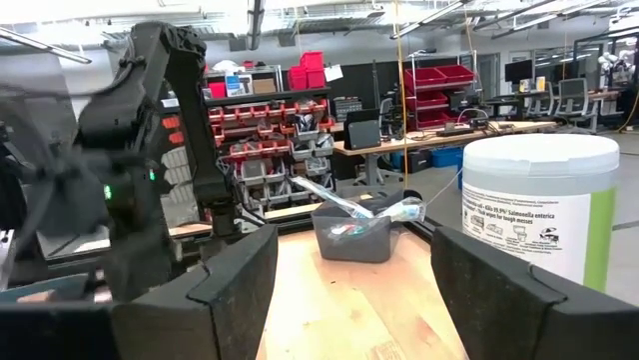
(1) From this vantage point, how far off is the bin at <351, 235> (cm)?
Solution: About 53.9 centimetres from the camera.
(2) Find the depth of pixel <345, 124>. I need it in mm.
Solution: It's about 2278 millimetres away.
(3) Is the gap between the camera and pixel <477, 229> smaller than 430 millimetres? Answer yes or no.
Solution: Yes
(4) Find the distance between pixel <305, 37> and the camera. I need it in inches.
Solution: Looks like 192.0 inches.
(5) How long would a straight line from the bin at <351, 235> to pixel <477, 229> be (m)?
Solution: Estimated: 0.289 metres.
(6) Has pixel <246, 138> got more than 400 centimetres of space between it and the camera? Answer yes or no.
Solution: No
